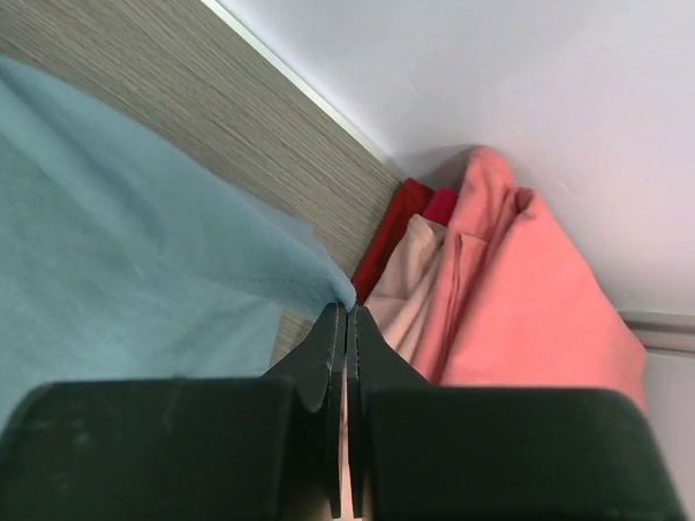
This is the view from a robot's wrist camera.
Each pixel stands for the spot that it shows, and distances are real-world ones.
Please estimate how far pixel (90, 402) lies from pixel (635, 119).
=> Roughly 288 millimetres in a straight line.
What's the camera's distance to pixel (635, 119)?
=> Somewhere near 243 millimetres.
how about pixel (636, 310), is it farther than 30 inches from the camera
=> No
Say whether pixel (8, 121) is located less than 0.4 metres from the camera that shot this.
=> Yes
